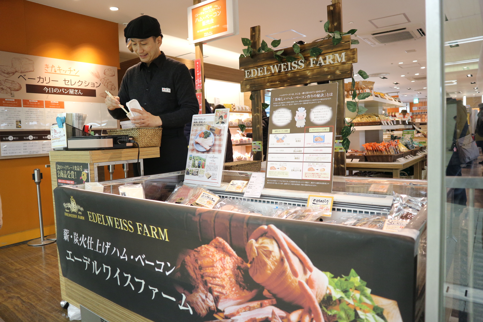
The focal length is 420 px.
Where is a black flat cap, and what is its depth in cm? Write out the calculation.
Pixel: (142, 28)
Opposite edges: (124, 30), (159, 25)
Apparent size = sqrt((159 - 124)**2 + (30 - 25)**2) = 35 px
Real size ~ 21.5 cm
Depth = focal length * real size / apparent size = 420 * 21.5 / 35 = 258.0 cm
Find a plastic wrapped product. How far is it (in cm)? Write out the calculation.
Pixel: (405, 206)
Opposite edges: (389, 212), (427, 200)
Apparent size = sqrt((427 - 389)**2 + (212 - 200)**2) = 40 px
Real size ~ 15.7 cm
Depth = focal length * real size / apparent size = 420 * 15.7 / 40 = 164.8 cm
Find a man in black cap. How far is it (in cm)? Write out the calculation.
Pixel: (157, 95)
Opposite edges: (141, 15), (173, 170)
Apparent size = sqrt((173 - 141)**2 + (170 - 15)**2) = 158 px
Real size ~ 103.5 cm
Depth = focal length * real size / apparent size = 420 * 103.5 / 158 = 275.1 cm
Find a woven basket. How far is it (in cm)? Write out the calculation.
Pixel: (141, 135)
Opposite edges: (107, 131), (160, 138)
Apparent size = sqrt((160 - 107)**2 + (138 - 131)**2) = 53 px
Real size ~ 32.0 cm
Depth = focal length * real size / apparent size = 420 * 32.0 / 53 = 253.6 cm
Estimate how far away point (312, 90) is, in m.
1.856
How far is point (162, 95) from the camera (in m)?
2.757
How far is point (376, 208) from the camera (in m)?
1.726
